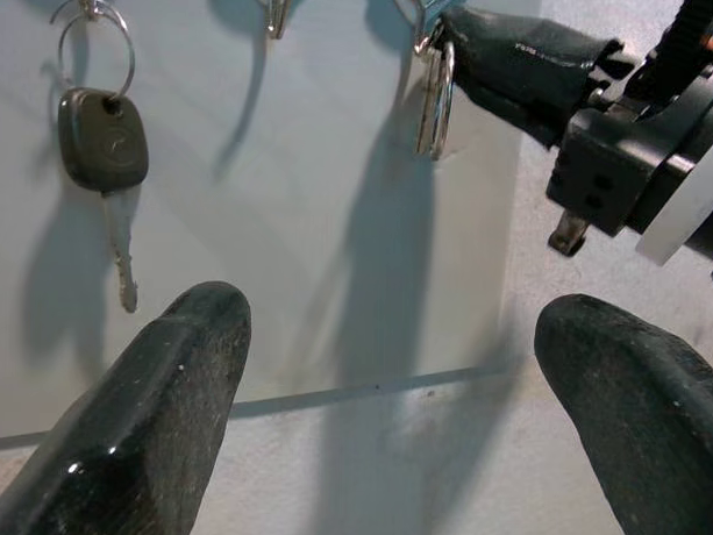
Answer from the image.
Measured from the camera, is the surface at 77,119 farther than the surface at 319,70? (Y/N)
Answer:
N
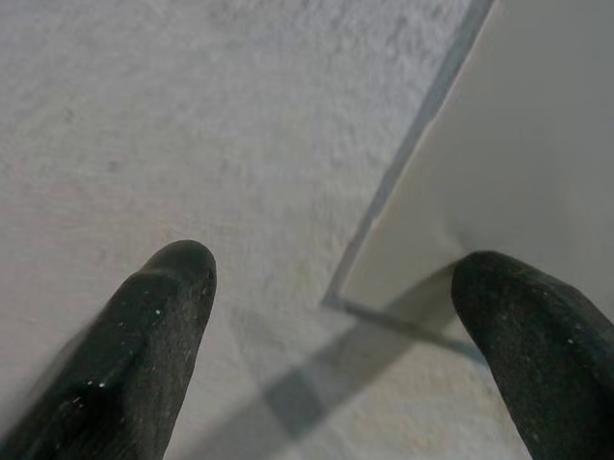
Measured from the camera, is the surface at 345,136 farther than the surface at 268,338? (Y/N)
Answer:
N
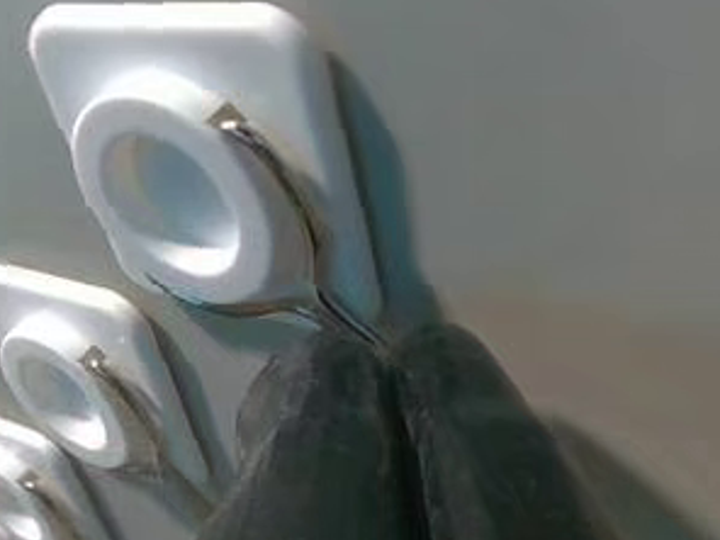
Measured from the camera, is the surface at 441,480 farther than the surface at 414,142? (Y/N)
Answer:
N
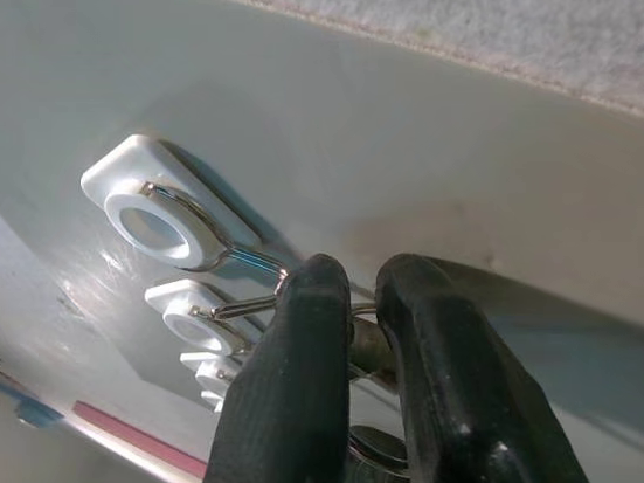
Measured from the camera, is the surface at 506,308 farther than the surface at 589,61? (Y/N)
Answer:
Y
